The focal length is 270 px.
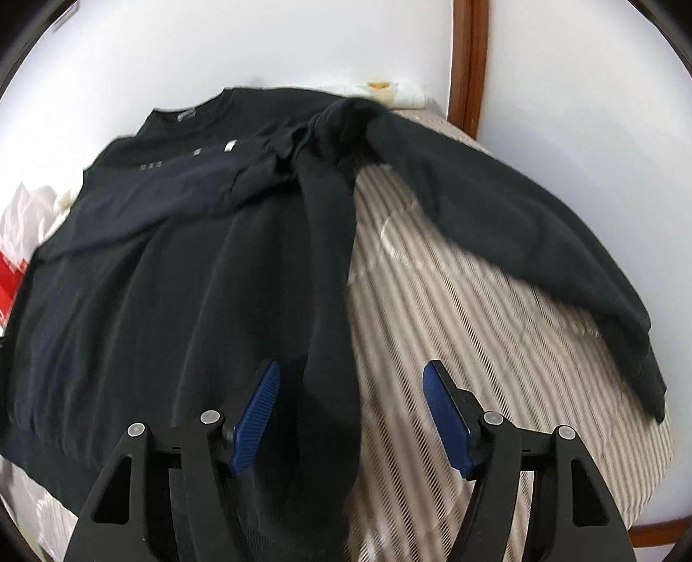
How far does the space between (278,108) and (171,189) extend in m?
0.23

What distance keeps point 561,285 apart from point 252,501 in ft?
0.80

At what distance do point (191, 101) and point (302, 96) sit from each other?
228 millimetres

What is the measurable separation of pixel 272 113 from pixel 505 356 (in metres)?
0.44

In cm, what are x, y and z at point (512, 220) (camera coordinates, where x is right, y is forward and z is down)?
(13.1, 18.2, -5.0)

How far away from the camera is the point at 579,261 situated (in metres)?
0.15

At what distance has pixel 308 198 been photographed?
0.644ft

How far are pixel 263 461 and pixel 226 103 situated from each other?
49.0 centimetres

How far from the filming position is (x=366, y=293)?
0.599 ft

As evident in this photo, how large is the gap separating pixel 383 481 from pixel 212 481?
0.320 feet

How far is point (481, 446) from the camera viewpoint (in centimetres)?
5.7

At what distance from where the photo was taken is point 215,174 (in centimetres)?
24.5

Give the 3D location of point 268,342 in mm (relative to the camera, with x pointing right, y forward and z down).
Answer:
(-46, 152, 36)

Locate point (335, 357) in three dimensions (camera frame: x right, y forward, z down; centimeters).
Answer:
(-0.6, 14.3, 4.1)

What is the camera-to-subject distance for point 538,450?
0.170ft

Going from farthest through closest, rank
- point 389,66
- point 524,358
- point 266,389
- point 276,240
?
point 389,66, point 276,240, point 524,358, point 266,389

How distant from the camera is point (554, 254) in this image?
161mm

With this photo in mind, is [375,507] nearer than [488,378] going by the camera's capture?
Yes

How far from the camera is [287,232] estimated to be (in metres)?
0.20

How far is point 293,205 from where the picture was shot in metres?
0.22

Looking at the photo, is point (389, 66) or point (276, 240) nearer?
point (276, 240)

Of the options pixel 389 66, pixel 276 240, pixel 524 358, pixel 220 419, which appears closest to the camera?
pixel 220 419

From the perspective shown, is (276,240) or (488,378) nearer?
(488,378)
